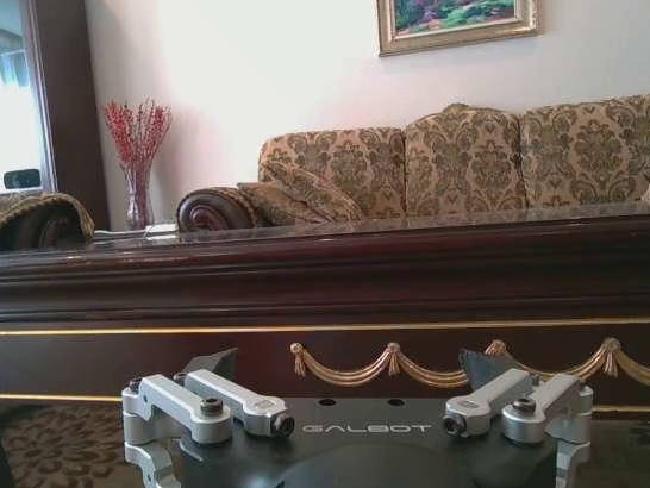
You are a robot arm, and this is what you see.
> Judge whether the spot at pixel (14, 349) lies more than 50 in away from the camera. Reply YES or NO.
NO.
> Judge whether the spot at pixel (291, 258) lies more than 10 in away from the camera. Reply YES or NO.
YES.
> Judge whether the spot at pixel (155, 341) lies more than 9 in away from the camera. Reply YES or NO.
YES.
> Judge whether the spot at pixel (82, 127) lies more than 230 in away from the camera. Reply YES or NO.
NO.
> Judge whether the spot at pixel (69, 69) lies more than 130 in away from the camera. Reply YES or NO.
NO.
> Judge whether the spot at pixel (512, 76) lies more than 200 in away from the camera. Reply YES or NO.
NO.
